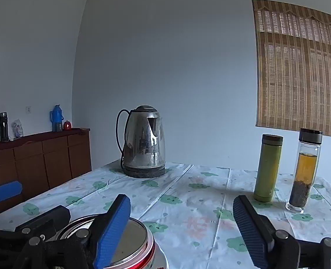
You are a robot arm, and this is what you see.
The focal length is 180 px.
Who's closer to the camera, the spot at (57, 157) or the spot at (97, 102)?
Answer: spot at (57, 157)
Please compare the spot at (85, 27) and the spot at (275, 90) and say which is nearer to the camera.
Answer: spot at (275, 90)
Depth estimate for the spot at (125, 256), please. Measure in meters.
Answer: 0.14
